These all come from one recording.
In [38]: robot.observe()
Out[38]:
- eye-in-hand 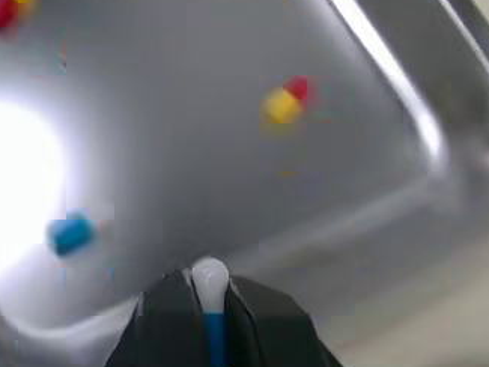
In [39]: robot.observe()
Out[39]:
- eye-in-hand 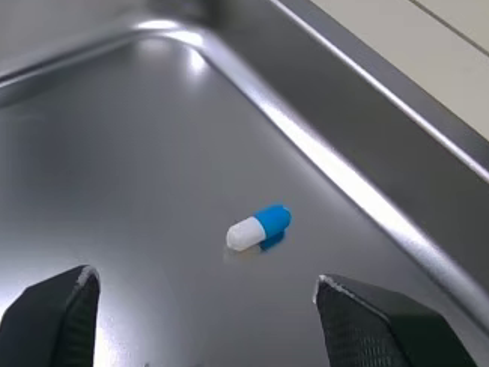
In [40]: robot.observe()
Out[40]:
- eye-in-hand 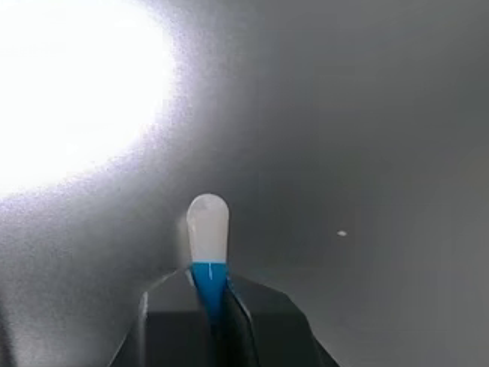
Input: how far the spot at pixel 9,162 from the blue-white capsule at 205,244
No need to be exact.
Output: 4 cm.
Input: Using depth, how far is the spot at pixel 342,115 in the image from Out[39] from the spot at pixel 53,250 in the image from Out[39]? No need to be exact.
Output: 10 cm.
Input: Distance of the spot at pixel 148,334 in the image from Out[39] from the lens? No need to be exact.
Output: 15 cm.
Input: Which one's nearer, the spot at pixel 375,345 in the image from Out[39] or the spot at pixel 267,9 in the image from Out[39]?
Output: The spot at pixel 375,345 in the image from Out[39].
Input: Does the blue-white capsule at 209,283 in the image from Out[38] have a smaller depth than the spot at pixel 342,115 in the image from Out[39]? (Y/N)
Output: Y.
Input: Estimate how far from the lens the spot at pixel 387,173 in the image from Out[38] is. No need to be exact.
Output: 22 cm.
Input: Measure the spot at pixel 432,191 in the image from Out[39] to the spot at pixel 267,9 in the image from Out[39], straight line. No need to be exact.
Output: 8 cm.
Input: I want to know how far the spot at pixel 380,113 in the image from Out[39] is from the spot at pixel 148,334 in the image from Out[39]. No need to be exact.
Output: 9 cm.
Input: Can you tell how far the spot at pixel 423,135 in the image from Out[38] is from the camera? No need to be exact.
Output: 22 cm.
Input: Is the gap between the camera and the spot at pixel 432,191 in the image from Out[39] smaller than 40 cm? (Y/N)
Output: Y.
